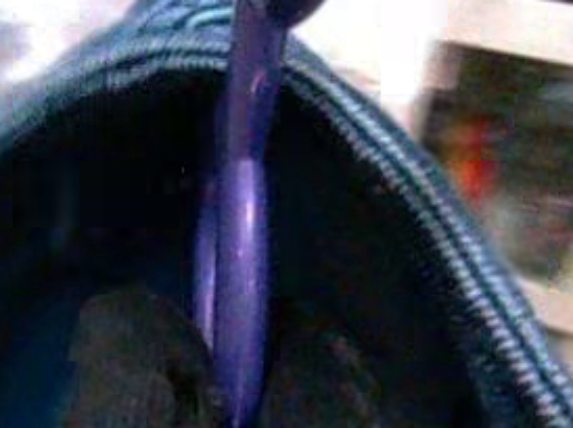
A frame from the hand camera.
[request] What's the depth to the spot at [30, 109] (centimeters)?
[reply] 9.1 centimeters
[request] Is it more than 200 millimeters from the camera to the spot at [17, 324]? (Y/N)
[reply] N
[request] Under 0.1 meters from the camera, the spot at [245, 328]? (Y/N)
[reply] Y
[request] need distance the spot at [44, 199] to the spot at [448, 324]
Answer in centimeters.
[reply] 5.0 centimeters
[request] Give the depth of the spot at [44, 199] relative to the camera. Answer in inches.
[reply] 4.1 inches
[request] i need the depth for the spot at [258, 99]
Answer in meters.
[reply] 0.083 meters
